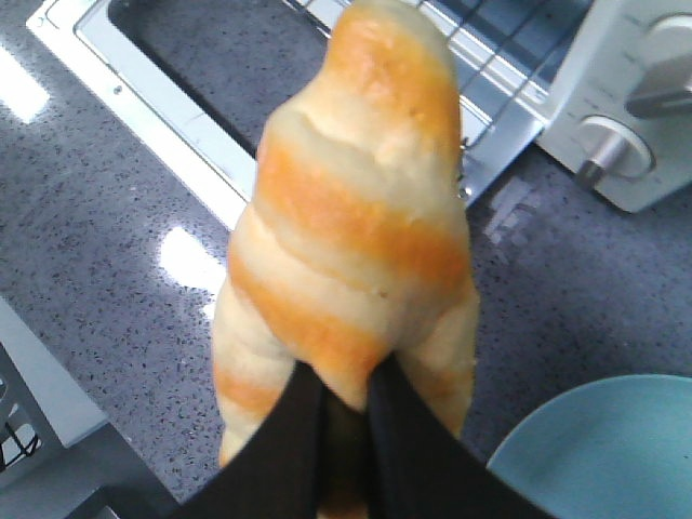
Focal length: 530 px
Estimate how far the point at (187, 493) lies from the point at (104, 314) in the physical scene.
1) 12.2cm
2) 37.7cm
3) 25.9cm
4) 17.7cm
1)
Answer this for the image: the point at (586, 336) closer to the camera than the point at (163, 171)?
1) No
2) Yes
2)
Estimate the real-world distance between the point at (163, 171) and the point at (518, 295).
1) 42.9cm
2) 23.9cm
2)
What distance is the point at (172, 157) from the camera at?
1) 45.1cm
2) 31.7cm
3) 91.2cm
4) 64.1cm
2)
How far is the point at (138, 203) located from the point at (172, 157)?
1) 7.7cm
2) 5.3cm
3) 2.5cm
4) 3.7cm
2)
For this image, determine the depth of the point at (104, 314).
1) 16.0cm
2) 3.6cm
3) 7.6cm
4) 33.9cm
4)
